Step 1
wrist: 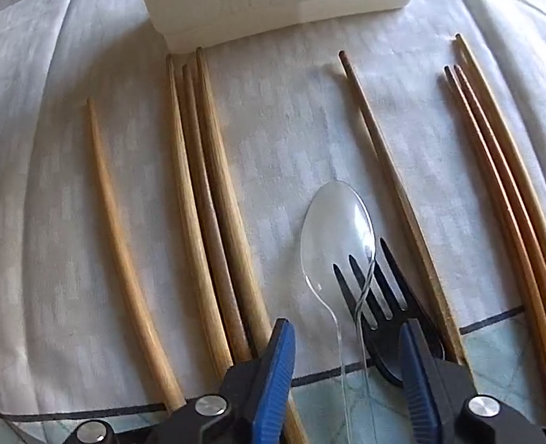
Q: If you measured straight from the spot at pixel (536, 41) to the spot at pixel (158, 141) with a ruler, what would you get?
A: 21.0 cm.
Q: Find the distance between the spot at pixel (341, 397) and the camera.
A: 12.7 cm.
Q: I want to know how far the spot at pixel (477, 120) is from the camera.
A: 15.7 cm.
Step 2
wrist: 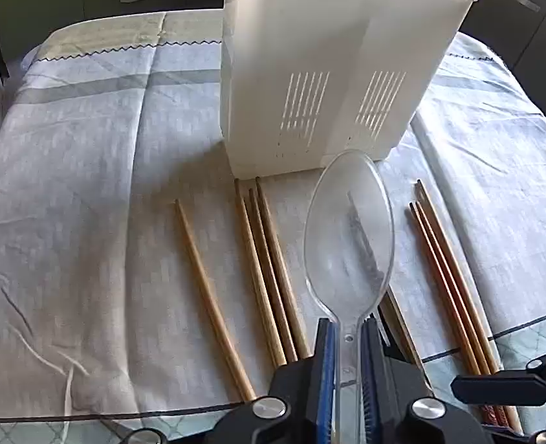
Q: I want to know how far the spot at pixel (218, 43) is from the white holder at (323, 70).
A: 21.7 cm.
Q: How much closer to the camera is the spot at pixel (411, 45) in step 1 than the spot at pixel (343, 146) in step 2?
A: 10.8 cm.
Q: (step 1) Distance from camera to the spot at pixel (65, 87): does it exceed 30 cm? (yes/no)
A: No.
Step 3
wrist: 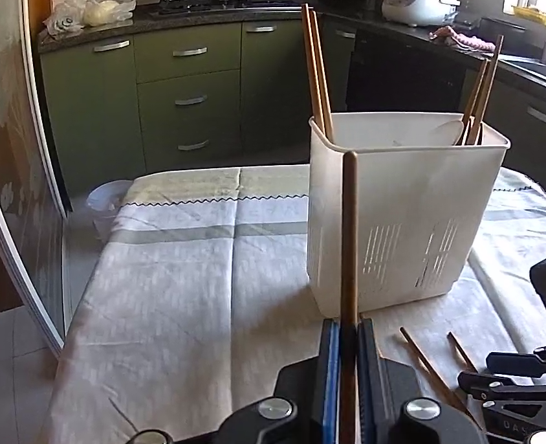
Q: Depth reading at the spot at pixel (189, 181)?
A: 51.3 cm.
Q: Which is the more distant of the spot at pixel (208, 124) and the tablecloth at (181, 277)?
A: The spot at pixel (208, 124).
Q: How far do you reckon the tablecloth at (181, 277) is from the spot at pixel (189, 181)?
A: 17.9 cm.
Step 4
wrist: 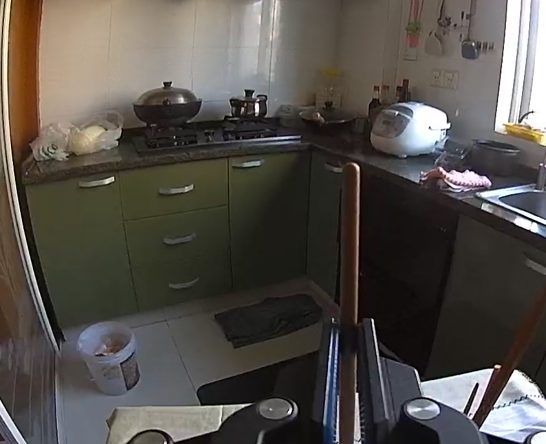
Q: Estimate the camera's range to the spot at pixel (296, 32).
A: 213.1 cm.
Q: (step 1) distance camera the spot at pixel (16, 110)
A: 18.1 cm.
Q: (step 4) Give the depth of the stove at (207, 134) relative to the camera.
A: 181.4 cm.
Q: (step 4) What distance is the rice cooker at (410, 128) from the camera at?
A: 144.8 cm.
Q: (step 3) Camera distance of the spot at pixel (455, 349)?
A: 29.0 cm.
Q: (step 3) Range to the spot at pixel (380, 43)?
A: 135.7 cm.
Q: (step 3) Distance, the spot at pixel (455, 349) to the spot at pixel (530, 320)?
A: 8.9 cm.
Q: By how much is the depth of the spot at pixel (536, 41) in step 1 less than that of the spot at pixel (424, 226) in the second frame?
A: 10.4 cm.
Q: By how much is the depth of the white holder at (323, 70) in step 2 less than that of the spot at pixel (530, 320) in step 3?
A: 8.9 cm.
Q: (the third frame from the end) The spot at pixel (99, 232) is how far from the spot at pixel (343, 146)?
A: 18.2 cm.
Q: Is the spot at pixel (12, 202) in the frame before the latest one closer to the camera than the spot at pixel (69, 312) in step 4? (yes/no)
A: Yes.
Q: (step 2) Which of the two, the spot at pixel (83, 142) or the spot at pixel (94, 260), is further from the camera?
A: The spot at pixel (83, 142).
